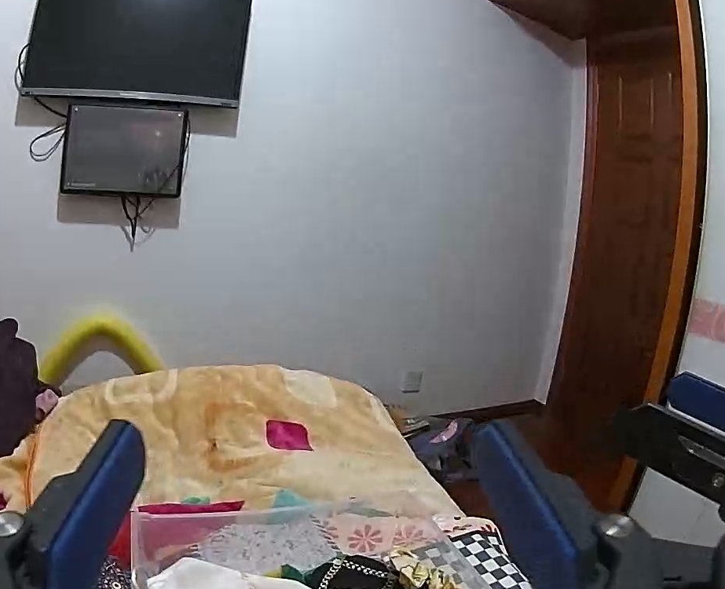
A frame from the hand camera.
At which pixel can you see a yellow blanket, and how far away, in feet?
x=234, y=426, 2.8 feet
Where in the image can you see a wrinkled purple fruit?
I can't find the wrinkled purple fruit in this picture.
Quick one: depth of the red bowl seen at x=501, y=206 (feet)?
I can't spot any red bowl.
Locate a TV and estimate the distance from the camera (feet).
x=136, y=42, 4.1 feet
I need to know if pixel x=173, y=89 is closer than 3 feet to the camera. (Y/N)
N
